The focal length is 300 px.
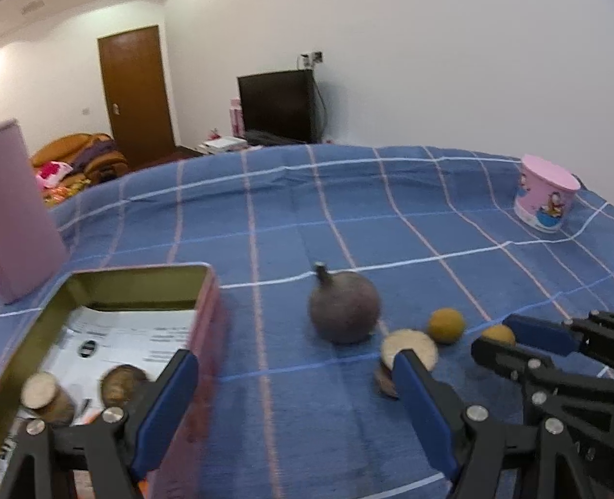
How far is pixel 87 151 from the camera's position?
250.3 centimetres

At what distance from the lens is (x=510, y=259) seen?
0.26 m

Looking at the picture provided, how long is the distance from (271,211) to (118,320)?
20.8 cm

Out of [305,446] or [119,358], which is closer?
[305,446]

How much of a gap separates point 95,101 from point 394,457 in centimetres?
440.6

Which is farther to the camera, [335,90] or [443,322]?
[335,90]

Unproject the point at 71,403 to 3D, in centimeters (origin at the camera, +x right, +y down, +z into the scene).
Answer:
(-16.0, 10.1, 13.4)

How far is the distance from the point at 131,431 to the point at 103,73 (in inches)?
174.44

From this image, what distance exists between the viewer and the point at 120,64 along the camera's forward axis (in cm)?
282.5

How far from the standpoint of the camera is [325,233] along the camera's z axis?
1.039 ft

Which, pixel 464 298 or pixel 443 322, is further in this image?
pixel 464 298

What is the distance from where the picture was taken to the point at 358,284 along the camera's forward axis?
0.18 metres

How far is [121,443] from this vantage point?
0.187 feet

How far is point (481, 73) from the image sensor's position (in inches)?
32.70

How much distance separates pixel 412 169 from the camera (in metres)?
0.38

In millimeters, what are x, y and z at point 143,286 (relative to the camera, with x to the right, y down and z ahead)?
(-130, 28, 210)

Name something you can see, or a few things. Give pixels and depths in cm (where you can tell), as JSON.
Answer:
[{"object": "pink cartoon cup", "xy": [546, 200]}, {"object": "pink tin", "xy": [137, 276], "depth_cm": 20.4}, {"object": "tall pink kettle", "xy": [1, 215]}, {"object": "purple fruit", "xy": [344, 307], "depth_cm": 17.5}]

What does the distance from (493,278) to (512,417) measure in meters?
0.14
